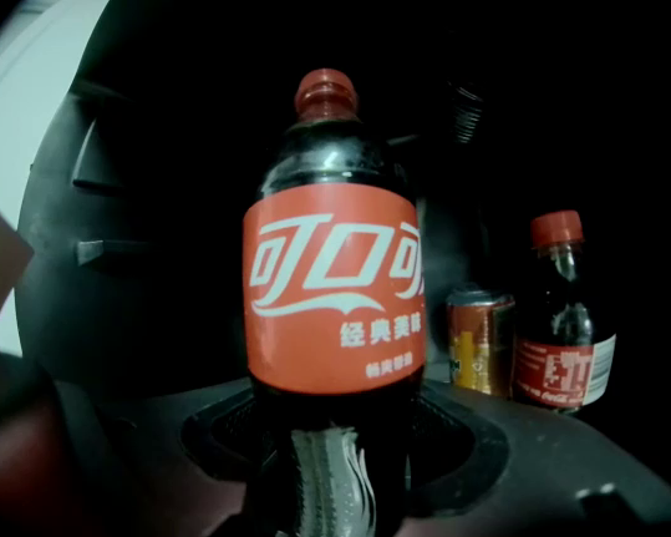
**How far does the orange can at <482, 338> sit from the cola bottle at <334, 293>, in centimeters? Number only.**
13.6

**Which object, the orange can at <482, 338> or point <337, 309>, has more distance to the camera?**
orange can at <482, 338>

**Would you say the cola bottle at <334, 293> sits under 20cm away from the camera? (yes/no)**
yes

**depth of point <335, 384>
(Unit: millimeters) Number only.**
68

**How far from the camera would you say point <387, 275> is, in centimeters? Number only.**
7.9

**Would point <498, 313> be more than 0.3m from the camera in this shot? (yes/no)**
no

